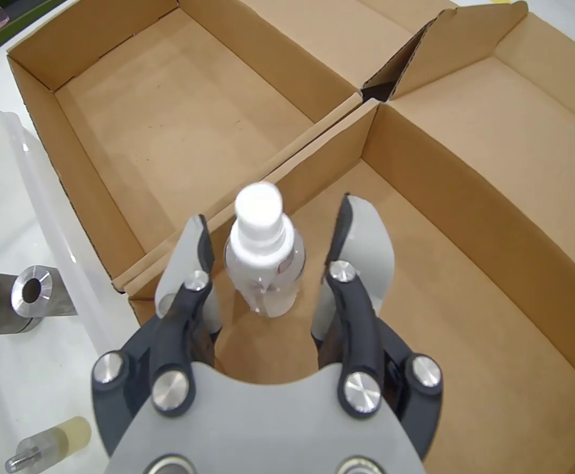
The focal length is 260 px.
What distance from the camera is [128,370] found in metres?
0.07

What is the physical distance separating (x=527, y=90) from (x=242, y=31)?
0.28 meters

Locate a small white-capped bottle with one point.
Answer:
(266,269)

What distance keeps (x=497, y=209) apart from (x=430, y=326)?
95 millimetres

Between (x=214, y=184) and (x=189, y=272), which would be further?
(x=214, y=184)

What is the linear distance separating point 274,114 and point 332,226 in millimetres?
128

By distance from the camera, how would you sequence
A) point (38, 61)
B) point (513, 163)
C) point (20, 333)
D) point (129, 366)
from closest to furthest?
point (129, 366), point (513, 163), point (20, 333), point (38, 61)

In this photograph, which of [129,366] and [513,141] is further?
[513,141]

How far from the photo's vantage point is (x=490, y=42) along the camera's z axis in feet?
0.71

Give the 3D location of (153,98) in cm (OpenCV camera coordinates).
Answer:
(-15.2, -15.4, 26.5)

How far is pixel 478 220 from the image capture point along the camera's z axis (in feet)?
0.57

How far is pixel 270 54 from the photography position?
22.0cm

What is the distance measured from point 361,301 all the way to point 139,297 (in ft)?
0.46

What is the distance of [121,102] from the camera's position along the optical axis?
0.878 ft

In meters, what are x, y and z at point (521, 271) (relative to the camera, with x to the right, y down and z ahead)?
(0.156, 0.024, 0.170)

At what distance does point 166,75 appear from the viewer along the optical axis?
0.892ft

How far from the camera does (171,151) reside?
247 millimetres

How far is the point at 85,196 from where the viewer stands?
192 mm
